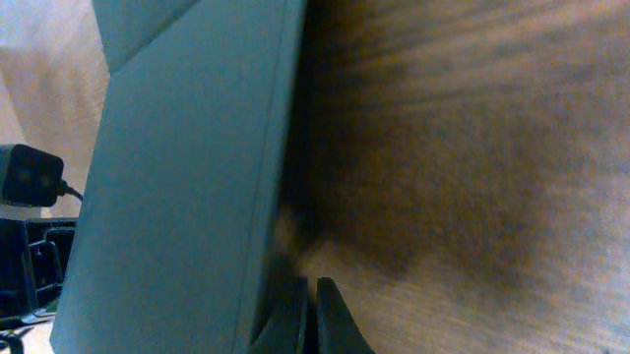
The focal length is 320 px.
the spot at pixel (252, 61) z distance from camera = 5 inches
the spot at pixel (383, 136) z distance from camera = 4 inches
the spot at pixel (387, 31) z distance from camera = 3 inches
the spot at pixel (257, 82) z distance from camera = 5 inches
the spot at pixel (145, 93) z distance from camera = 7 inches
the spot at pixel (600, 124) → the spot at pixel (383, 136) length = 2 inches
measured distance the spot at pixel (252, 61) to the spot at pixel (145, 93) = 4 inches
